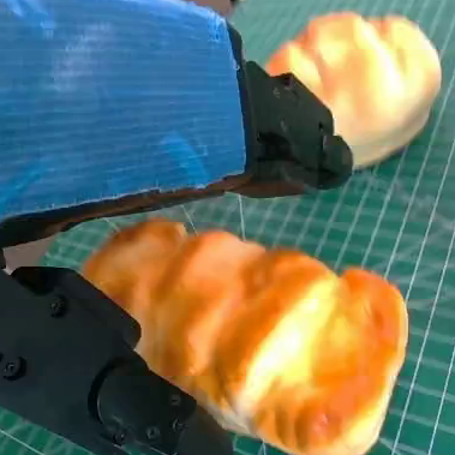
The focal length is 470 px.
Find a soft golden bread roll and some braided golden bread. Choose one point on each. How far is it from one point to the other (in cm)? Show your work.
Soft golden bread roll: at (372, 69), depth ≈ 18.0 cm
Braided golden bread: at (287, 347), depth ≈ 12.6 cm
Gap in the image plane ≈ 10.4 cm
Depth gap = 18.0 − 12.6 = 5.4 cm
Distance = √(gap in the image plane² + depth gap²) = √(10.4² + 5.4²) = 11.7 cm
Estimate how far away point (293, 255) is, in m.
0.15
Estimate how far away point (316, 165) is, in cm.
12.6
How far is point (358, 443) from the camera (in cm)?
11.9
